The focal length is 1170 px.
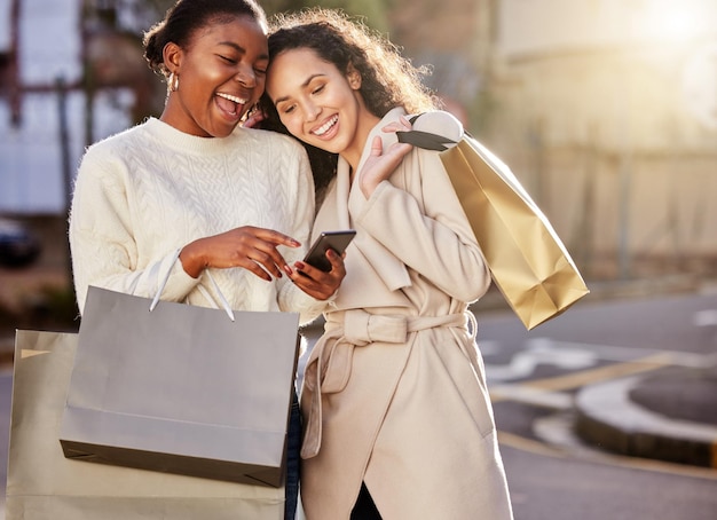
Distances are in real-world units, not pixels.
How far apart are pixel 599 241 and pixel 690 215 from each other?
313 centimetres

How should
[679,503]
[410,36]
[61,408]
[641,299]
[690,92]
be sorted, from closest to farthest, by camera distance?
[61,408], [679,503], [690,92], [641,299], [410,36]

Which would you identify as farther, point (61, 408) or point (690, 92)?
point (690, 92)

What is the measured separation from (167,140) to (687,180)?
28.4m

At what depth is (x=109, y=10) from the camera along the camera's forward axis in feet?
61.6

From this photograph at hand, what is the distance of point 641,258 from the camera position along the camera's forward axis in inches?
1122

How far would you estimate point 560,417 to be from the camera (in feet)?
29.8

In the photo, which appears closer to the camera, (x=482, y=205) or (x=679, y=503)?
(x=482, y=205)

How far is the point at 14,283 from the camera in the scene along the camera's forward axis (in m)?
15.8

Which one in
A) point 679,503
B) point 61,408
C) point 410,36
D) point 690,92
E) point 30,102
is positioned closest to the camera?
point 61,408

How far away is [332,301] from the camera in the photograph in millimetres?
2961

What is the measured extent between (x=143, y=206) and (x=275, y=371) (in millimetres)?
551

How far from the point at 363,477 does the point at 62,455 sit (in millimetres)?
757

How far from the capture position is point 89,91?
48.6ft

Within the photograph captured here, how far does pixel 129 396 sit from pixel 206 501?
1.02ft

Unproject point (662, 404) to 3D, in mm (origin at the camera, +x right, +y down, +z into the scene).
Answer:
(2198, 1047, 8445)

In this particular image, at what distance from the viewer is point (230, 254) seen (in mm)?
2553

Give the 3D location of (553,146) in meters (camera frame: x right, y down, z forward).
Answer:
(4.69, -2.74, 28.08)

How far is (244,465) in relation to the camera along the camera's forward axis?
96.8 inches

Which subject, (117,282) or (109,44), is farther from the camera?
(109,44)

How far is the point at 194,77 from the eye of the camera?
280 cm

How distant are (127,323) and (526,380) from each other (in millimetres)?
8596

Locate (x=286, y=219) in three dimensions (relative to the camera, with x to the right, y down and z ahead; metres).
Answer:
(-0.18, -0.10, 2.97)
